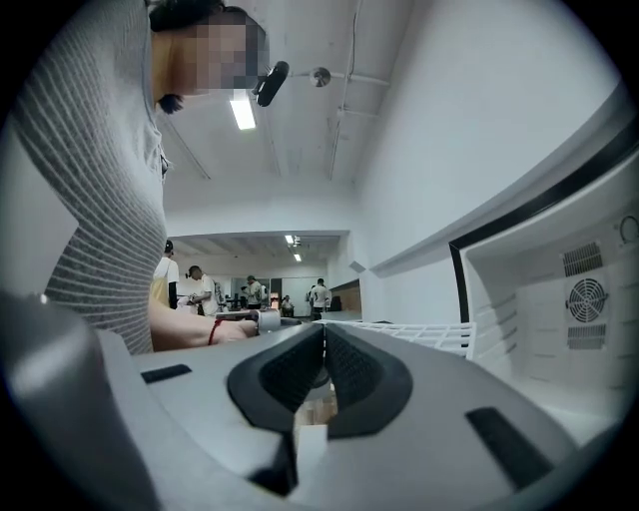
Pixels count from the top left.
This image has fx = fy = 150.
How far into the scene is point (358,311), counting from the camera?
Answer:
The camera is 281 cm from point (358,311).
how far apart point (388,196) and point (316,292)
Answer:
About 353 cm apart.
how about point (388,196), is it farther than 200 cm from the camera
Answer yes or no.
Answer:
No
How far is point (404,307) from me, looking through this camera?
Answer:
Maybe 137 cm.
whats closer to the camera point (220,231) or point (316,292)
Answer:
It looks like point (220,231) is nearer.
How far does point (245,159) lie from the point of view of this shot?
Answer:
About 224 cm from the camera.
